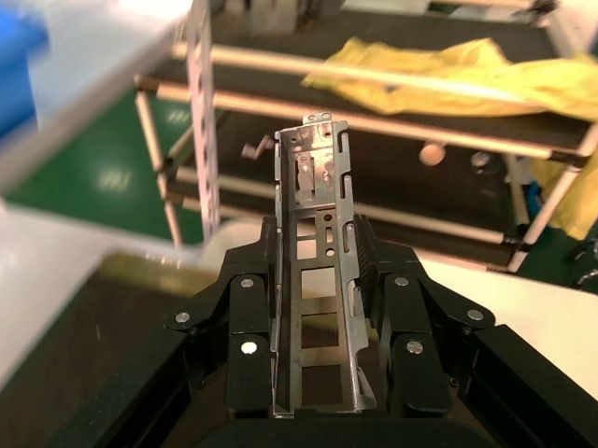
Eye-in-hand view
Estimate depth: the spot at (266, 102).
92.3 centimeters

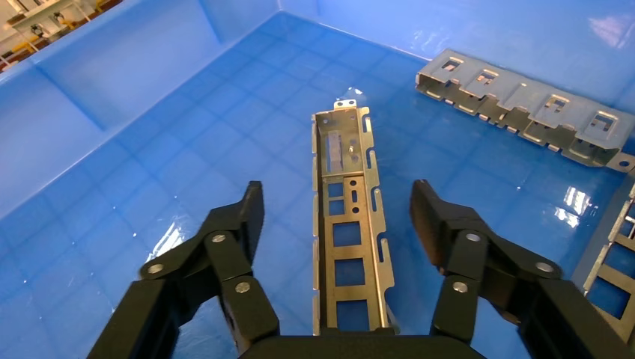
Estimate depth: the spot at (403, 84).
23.8 centimeters

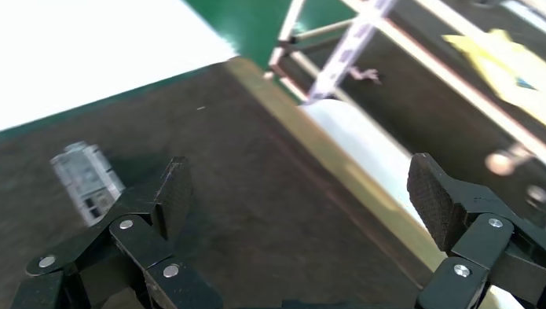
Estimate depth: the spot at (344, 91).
119.2 centimeters

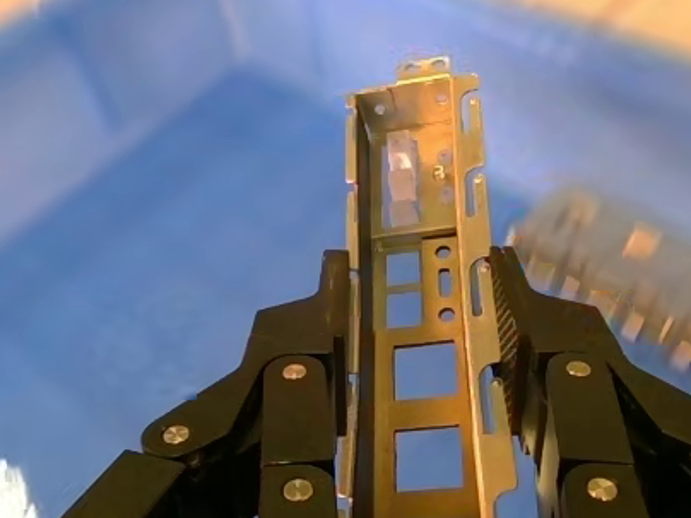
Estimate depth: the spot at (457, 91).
17.8 centimeters

